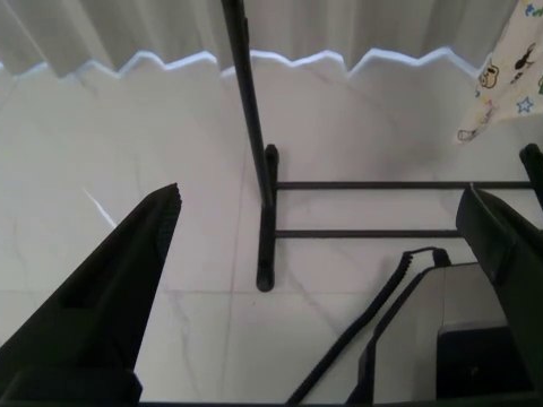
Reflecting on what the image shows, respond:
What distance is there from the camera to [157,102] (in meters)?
1.160

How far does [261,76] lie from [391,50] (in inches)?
17.40

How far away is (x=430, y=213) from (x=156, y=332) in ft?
2.279

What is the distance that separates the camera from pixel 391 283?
0.806 metres

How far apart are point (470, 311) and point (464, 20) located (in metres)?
0.963

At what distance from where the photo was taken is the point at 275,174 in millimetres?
974

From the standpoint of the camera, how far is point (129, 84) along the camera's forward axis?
1.208 m

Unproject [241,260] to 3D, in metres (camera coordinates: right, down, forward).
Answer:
(-0.068, 0.134, 0.861)

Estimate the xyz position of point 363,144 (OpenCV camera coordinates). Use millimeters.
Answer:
(262, -167, 1028)

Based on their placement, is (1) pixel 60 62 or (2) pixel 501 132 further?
(1) pixel 60 62

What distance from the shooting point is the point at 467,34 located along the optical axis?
111.6cm

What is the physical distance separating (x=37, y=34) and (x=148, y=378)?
104.4 centimetres

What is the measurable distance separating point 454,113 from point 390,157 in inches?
10.75

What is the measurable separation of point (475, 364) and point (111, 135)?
105.6 centimetres

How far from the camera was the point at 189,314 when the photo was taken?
80.3 cm

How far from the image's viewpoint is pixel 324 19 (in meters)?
1.137

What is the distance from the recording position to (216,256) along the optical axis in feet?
2.860

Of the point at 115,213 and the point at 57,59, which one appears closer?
the point at 115,213

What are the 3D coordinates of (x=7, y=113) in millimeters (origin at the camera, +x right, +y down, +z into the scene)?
(-812, -278, 1166)

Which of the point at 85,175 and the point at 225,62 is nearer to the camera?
the point at 85,175

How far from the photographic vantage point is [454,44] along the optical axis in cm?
116.8
